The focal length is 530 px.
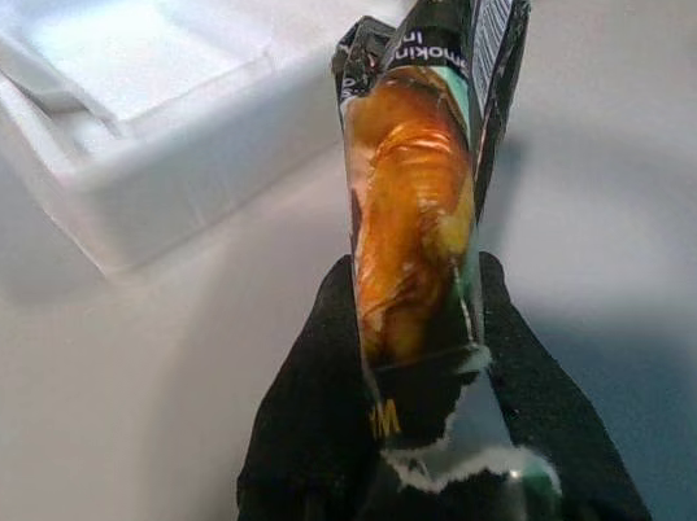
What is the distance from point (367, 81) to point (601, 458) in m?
0.058

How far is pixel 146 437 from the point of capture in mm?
123

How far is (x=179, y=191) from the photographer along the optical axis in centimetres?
14.9

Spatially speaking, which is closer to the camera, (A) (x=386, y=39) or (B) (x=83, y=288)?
(A) (x=386, y=39)

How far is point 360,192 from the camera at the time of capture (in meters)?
0.065

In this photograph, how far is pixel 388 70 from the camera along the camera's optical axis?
0.071m

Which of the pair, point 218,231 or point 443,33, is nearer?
point 443,33

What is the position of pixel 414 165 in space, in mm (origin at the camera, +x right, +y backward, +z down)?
(8, -61, -11)

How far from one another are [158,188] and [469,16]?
9.6cm

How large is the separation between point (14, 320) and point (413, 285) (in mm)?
134

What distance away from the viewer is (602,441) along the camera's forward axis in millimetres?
62

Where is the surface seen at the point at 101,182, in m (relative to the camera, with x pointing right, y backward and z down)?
(-0.062, -0.133, -0.020)

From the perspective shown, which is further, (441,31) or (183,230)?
(183,230)

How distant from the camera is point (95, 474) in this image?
119mm

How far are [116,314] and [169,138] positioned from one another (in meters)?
0.050

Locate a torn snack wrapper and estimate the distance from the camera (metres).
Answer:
[417, 197], 0.060 metres

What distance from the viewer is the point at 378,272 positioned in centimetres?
6.0

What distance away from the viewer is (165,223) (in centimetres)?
15.3
